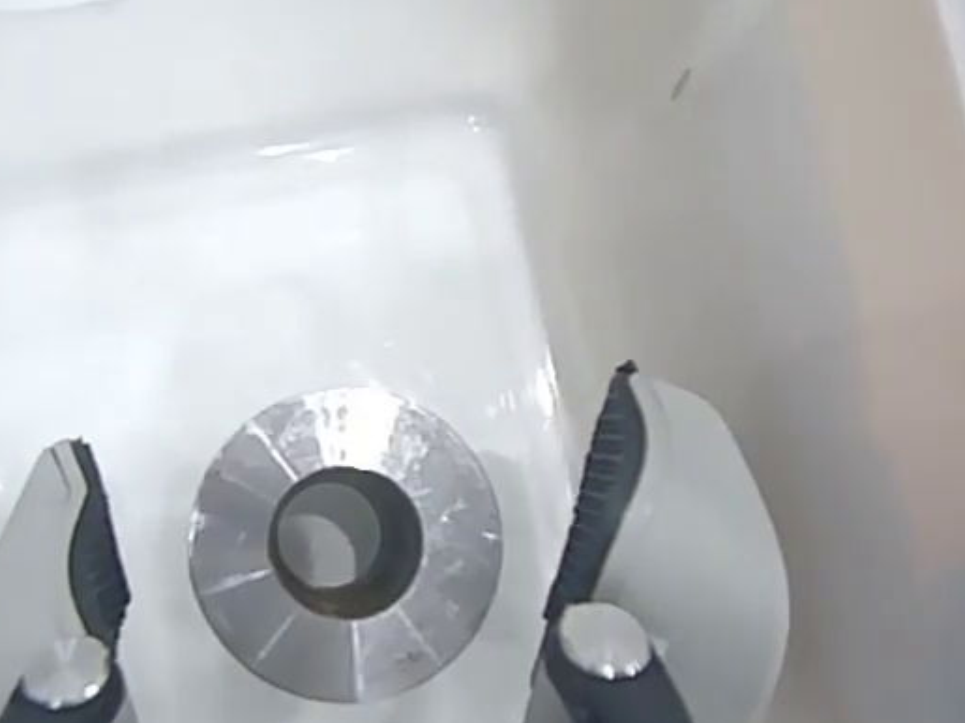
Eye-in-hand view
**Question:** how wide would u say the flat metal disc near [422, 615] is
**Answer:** 3.9 centimetres.

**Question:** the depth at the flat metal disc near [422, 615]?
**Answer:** 10.7 centimetres.

